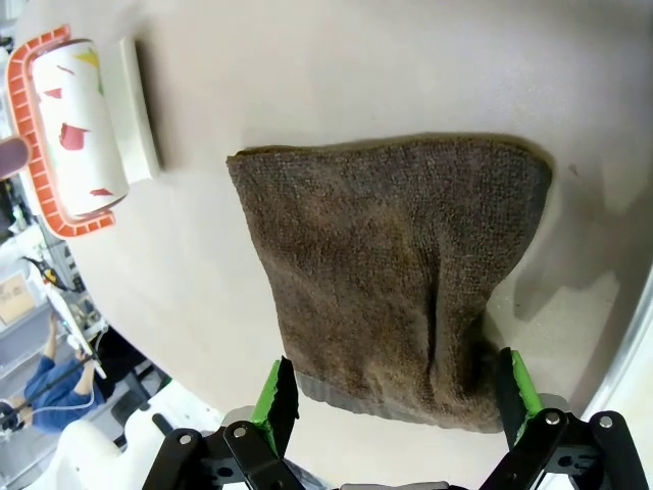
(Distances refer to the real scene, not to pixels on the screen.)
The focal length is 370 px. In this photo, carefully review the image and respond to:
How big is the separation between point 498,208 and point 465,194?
0.01 metres

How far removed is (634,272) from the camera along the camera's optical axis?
0.10 meters

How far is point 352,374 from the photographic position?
0.649 ft

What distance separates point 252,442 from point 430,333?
95 millimetres

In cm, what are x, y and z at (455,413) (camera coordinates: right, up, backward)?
(6.4, -7.5, -16.0)

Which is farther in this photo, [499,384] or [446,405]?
[446,405]

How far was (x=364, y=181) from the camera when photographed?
0.484 ft

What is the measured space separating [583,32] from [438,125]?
0.07 m

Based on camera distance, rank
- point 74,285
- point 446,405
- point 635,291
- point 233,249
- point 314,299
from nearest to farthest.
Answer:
point 635,291 < point 446,405 < point 314,299 < point 233,249 < point 74,285

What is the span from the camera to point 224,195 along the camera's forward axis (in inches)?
8.80

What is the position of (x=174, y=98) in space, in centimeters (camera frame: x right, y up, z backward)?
(-9.2, 10.0, -20.9)

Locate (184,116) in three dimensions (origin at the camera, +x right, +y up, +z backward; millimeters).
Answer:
(-86, 87, -212)

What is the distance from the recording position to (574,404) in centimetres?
14.2

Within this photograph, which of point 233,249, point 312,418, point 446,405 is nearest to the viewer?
point 446,405

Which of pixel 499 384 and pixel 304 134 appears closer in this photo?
pixel 499 384

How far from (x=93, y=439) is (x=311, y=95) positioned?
741mm

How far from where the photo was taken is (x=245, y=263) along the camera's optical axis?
24.4 cm

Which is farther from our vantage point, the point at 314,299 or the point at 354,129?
the point at 314,299

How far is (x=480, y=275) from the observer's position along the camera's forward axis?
0.13 m

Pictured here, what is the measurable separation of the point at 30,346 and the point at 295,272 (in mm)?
4912

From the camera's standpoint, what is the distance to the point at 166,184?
260 millimetres

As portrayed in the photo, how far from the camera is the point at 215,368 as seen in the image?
37.7cm

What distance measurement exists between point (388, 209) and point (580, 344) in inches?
4.04
